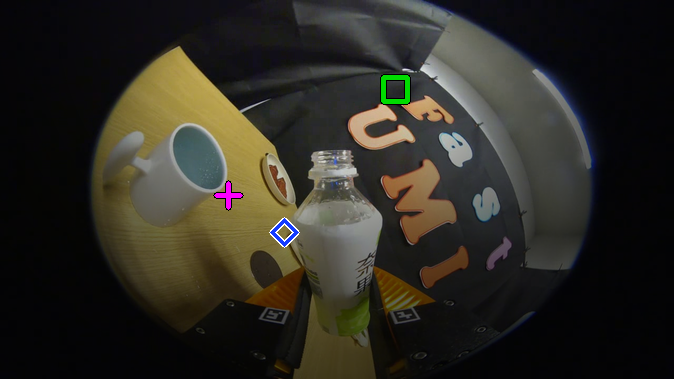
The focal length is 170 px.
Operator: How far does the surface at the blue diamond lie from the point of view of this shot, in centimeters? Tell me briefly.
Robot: Depth: 38.5 centimeters.
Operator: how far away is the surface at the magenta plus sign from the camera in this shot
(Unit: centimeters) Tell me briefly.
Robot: 24.9 centimeters from the camera.
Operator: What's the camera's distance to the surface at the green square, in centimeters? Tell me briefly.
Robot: Roughly 87.1 centimeters from the viewpoint.
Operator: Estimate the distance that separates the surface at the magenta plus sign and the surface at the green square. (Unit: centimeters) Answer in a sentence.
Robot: I'd say 114.5 centimeters.
